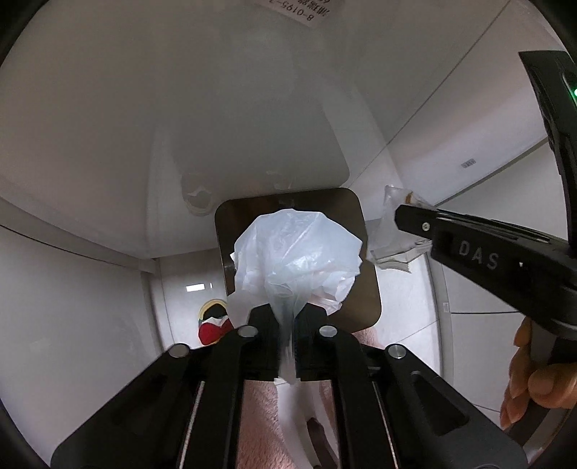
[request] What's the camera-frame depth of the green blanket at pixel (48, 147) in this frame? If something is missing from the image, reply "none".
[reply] none
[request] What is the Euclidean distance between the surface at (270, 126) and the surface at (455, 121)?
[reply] 19.9 centimetres
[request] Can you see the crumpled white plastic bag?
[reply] Yes
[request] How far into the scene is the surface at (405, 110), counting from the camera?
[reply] 15.2 centimetres
